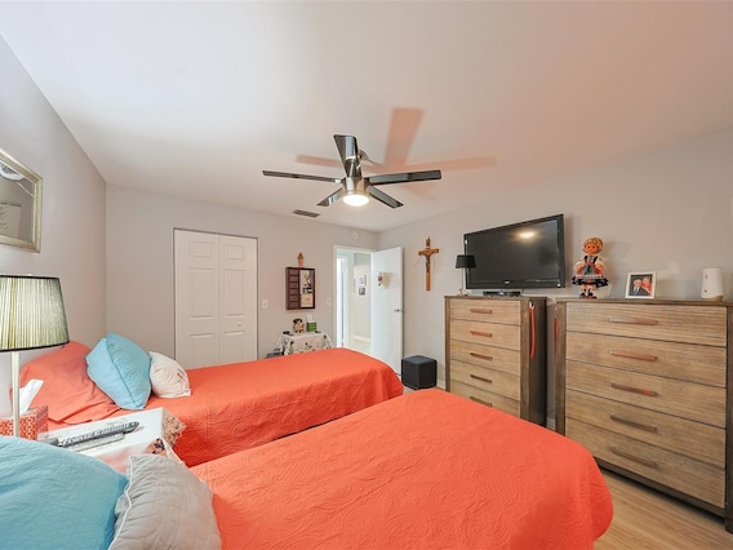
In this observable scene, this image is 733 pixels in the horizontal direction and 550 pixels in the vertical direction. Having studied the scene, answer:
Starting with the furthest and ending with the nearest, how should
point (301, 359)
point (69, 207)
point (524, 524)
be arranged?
point (301, 359) → point (69, 207) → point (524, 524)

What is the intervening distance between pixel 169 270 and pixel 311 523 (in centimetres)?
343

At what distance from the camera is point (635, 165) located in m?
2.36

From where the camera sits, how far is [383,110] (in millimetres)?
1786

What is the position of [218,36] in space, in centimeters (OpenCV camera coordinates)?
(-62, -102, 131)

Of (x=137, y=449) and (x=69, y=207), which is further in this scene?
(x=69, y=207)

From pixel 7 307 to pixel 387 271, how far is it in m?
4.20

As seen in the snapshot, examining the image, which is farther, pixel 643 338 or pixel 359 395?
pixel 359 395

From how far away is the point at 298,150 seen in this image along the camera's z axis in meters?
2.30

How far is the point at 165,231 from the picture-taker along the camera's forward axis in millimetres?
3543

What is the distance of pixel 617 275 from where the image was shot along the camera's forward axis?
2464 mm

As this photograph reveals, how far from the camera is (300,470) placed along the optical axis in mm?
1258

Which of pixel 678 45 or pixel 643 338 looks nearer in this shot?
pixel 678 45

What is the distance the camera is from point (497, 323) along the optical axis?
2.87 metres

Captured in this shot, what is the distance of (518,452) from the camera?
130 cm

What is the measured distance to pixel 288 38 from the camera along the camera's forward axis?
4.31 ft

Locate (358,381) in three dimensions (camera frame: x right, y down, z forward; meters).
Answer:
(-0.06, 0.91, 2.58)

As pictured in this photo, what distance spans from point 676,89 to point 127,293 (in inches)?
187

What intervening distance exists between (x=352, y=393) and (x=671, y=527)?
2122 millimetres

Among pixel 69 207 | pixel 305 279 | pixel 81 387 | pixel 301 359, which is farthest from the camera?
pixel 305 279

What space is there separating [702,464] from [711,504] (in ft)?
0.70

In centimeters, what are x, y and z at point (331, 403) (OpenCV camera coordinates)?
(-27, 103, 241)

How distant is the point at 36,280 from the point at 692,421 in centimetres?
331
